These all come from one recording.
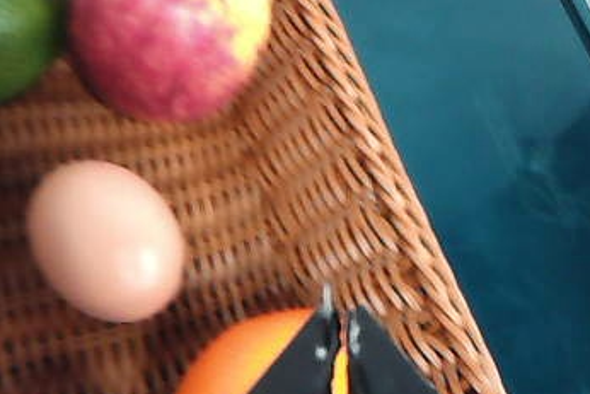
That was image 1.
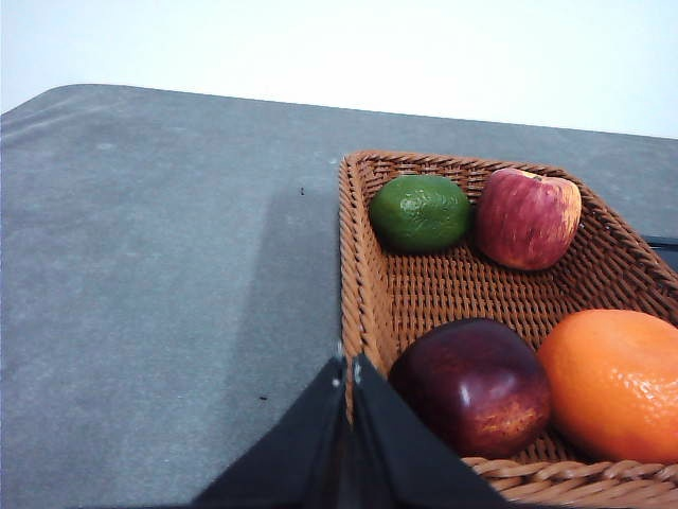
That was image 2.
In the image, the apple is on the right.
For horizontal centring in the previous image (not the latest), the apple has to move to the right.
